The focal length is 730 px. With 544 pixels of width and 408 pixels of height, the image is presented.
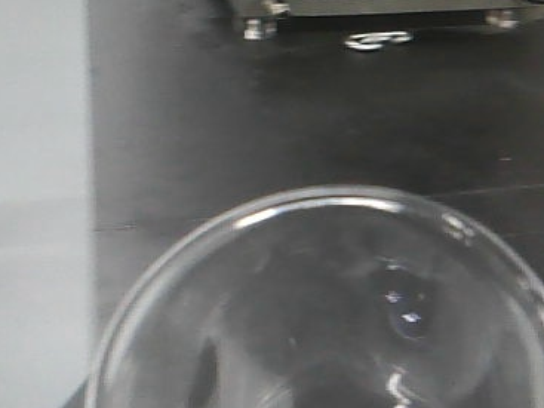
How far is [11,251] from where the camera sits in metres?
1.81

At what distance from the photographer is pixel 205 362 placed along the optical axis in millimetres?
110

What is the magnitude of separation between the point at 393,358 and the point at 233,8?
0.92 m

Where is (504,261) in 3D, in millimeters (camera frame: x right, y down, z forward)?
(34, 9, 106)

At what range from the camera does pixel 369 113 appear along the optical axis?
2.758ft

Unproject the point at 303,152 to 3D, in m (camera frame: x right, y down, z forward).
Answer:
(0.033, -0.054, 0.765)

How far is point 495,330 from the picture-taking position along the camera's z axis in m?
0.10

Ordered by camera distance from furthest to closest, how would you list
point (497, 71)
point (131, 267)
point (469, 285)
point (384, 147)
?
point (497, 71), point (384, 147), point (131, 267), point (469, 285)

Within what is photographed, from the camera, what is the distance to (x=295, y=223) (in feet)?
0.38

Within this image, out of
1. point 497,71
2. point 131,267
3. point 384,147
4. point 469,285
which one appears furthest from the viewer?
point 497,71

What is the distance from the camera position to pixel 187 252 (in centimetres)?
11.1

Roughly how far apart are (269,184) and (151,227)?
0.403 ft

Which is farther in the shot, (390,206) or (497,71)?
(497,71)

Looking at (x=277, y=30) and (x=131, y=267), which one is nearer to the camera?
(x=131, y=267)

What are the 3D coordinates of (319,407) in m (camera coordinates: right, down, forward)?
(0.008, 0.033, 0.120)

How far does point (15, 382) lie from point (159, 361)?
147.3 cm

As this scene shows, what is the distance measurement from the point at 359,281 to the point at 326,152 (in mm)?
656

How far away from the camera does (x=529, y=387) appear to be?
0.10m

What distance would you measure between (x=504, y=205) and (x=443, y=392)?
2.051ft

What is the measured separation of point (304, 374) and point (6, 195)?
2.00 metres

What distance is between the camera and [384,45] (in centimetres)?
100.8

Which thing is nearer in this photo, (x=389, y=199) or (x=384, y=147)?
(x=389, y=199)

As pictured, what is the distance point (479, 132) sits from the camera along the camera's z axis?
32.31 inches
